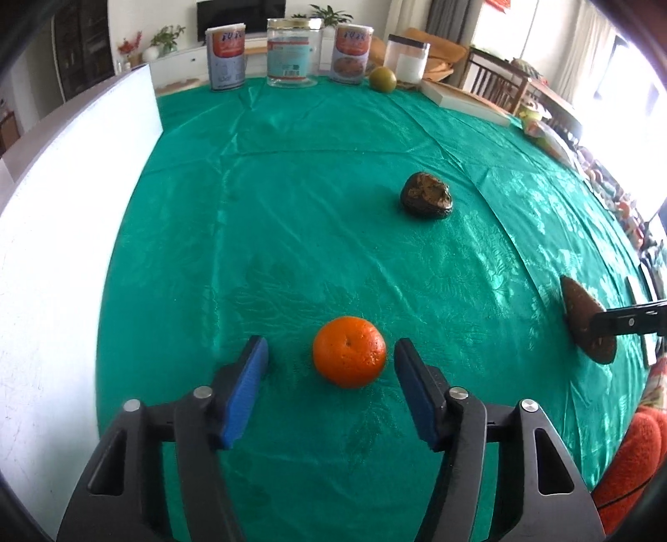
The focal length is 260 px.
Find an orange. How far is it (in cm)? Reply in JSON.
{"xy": [348, 349], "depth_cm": 10.4}
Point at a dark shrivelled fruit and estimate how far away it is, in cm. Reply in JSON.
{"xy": [425, 194], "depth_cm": 17.2}
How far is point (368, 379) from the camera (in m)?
0.105
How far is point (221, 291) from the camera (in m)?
0.137
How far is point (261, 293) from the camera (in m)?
0.140
